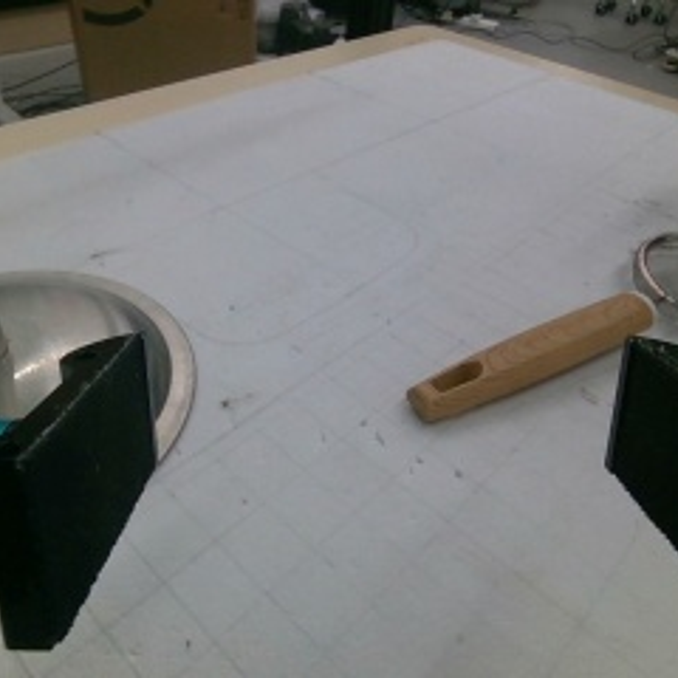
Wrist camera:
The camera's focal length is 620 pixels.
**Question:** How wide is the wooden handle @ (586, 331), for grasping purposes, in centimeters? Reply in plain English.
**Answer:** Measured across, the wooden handle @ (586, 331) comes to 1.9 centimeters.

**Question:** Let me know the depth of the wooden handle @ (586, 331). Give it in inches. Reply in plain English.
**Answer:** In camera coordinates, the wooden handle @ (586, 331) has a depth of 10.0 inches.

